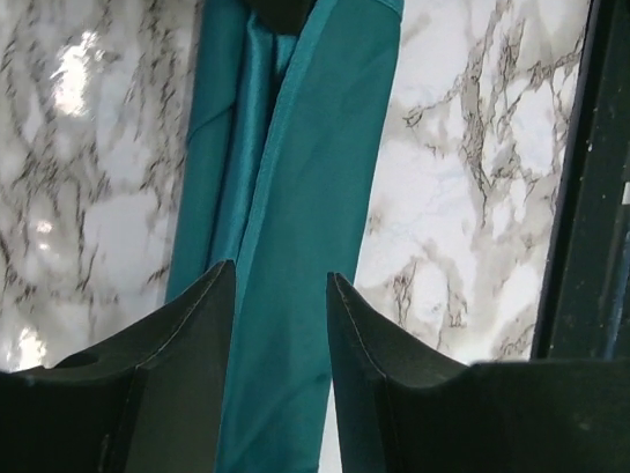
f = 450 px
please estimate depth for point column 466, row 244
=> 0.27 m
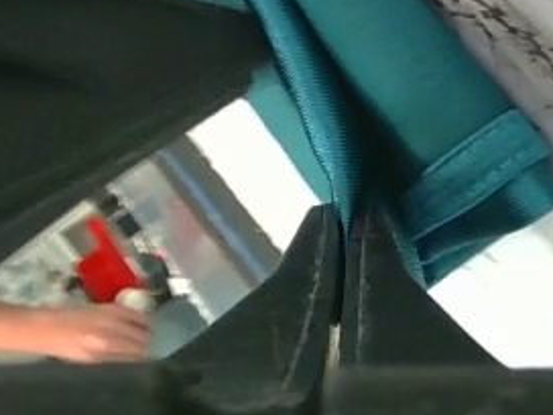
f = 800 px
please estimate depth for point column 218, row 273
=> 0.61 m
